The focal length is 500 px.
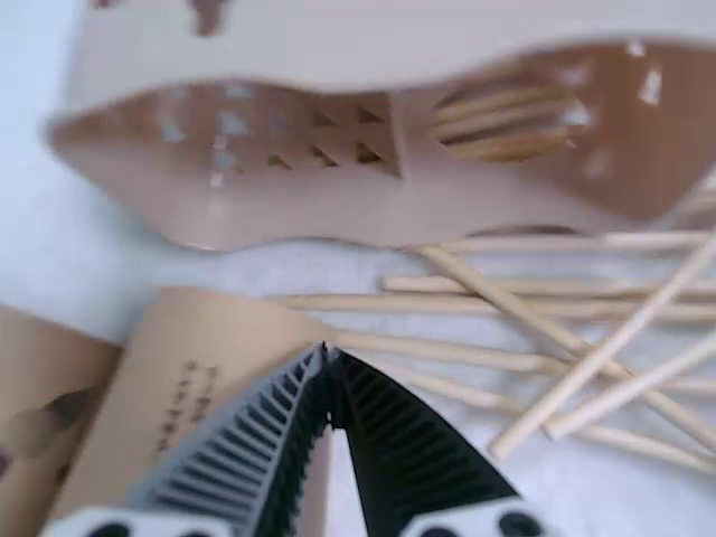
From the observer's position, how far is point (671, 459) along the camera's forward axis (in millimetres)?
140

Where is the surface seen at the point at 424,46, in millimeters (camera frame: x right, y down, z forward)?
(12, -40, 90)

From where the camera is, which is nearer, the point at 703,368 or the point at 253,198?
the point at 703,368

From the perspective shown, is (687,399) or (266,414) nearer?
(266,414)

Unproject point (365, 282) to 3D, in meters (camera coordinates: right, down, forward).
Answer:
(0.002, 0.005, 0.168)

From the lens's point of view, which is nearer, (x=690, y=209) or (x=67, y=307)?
(x=690, y=209)

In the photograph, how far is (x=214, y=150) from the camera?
172 mm

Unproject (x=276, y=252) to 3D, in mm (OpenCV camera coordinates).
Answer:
(-28, -6, 175)

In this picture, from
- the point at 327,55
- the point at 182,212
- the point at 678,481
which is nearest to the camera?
the point at 327,55

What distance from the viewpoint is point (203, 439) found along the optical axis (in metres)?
0.09

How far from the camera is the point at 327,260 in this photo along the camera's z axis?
0.17 metres

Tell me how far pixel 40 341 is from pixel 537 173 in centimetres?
15.8

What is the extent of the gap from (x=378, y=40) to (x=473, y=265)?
0.284 feet

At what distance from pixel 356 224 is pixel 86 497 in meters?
0.11

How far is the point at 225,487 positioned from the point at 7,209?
173mm

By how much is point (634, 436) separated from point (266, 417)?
0.11 metres

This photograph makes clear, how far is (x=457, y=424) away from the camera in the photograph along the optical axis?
0.15 m

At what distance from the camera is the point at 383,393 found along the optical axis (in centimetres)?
10.9

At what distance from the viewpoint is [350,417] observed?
10.5cm

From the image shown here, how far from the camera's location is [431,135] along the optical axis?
171mm

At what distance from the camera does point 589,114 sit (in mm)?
165

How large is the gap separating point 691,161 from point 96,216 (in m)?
0.19

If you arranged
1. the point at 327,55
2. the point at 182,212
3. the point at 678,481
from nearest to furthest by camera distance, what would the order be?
1. the point at 327,55
2. the point at 678,481
3. the point at 182,212
